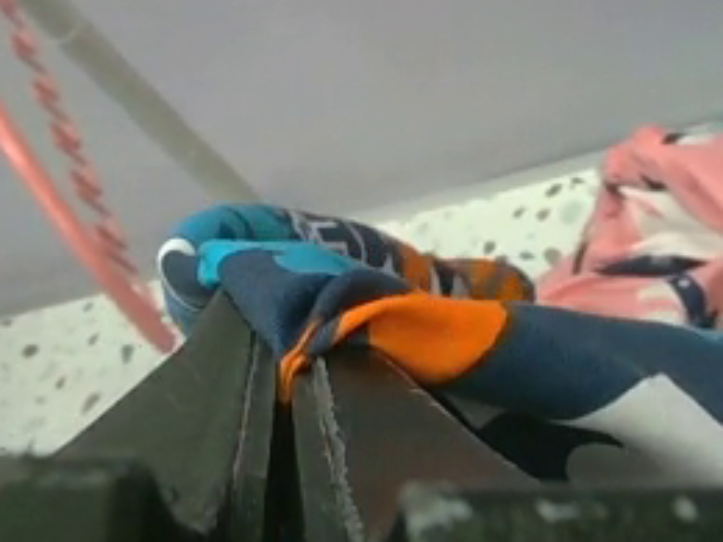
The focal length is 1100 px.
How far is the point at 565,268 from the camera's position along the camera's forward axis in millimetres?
681

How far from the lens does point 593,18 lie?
0.77 meters

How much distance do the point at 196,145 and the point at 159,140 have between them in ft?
0.09

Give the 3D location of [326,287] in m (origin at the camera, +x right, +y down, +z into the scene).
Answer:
(-0.004, 0.002, 0.124)

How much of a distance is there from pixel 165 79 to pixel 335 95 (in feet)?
0.44

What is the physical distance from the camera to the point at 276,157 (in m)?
0.92

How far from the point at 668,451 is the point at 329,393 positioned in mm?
54

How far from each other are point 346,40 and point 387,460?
743mm

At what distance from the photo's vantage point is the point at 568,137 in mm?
882

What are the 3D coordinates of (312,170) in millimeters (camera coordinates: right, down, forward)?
(-42, -86, 932)

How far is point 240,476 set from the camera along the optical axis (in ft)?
0.25

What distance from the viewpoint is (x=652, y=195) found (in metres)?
0.58

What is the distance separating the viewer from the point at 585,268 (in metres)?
0.60

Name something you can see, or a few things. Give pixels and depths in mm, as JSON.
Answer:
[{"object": "shorts", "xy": [526, 359], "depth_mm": 122}]

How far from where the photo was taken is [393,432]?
0.09 metres
